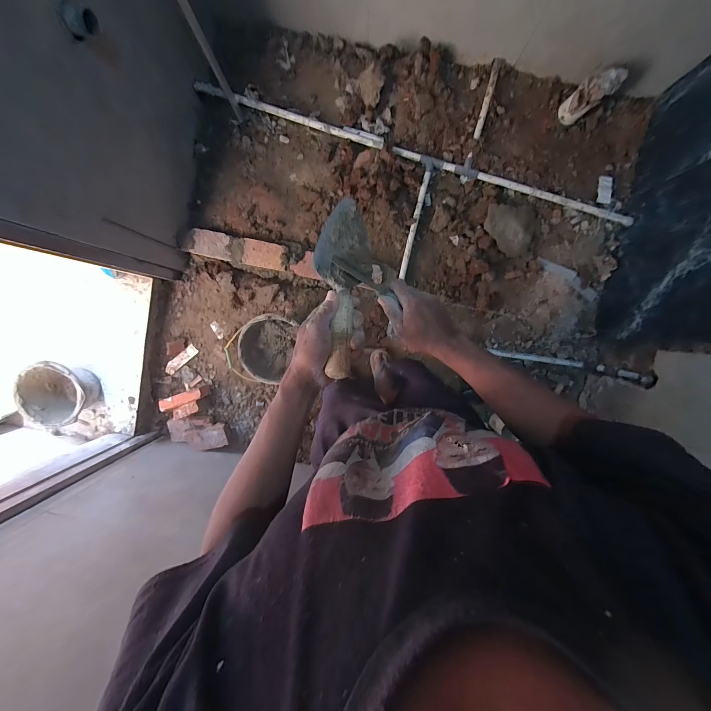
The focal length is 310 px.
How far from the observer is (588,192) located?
4.353 ft

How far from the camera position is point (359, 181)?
1.277 meters

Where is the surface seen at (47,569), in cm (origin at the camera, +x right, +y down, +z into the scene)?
(-74.3, 51.7, 75.0)

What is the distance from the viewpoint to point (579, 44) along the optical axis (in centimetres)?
112.5

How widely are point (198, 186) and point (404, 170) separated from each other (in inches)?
35.49

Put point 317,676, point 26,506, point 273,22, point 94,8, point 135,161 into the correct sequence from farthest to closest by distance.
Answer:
point 273,22 > point 135,161 > point 26,506 > point 94,8 > point 317,676

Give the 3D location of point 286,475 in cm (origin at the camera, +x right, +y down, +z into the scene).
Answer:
(-9.1, 15.9, 41.1)

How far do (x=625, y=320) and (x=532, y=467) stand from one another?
1.381m

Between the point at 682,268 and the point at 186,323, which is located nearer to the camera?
the point at 682,268

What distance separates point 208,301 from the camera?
1.402 m

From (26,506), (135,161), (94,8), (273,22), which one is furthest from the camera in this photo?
(273,22)

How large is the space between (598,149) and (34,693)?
2.218 meters

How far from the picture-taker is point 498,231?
137.3 cm

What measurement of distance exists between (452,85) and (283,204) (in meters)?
0.854

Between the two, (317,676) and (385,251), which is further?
(385,251)

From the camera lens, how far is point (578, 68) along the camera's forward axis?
3.930 ft

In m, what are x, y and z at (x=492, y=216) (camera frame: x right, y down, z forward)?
(0.560, -0.570, 1.272)

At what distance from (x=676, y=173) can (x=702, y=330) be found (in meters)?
0.621

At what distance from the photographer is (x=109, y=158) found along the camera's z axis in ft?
3.122

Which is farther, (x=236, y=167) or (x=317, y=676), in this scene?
(x=236, y=167)

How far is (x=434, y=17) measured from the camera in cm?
116.5

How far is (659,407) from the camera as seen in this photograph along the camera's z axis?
1054mm

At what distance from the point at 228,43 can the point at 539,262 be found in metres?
1.536
